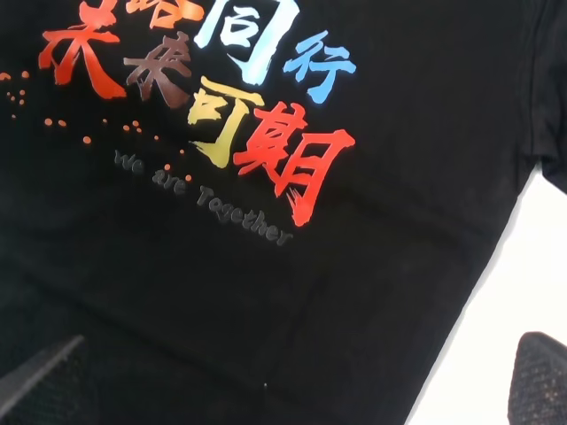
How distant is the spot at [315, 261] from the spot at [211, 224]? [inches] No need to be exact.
3 inches

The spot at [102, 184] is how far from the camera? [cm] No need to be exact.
36 centimeters

